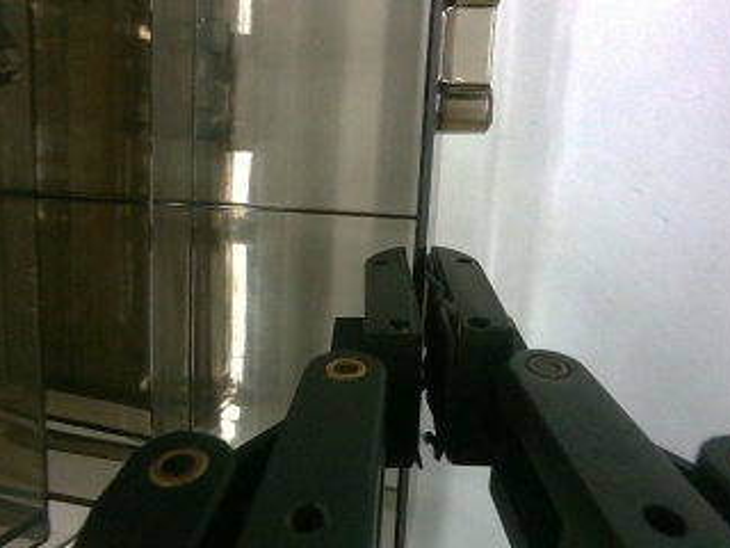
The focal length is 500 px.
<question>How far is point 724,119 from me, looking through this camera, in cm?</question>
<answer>The depth is 12.6 cm.</answer>
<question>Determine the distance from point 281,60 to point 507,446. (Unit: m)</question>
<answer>It's about 0.135 m.</answer>
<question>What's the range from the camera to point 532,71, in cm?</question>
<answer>About 13.7 cm from the camera.</answer>
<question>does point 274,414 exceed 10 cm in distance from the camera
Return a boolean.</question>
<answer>True</answer>
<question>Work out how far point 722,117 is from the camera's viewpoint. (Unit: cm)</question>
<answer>Around 12.6 cm.</answer>
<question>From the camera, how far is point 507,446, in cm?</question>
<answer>Depth: 7.4 cm.</answer>
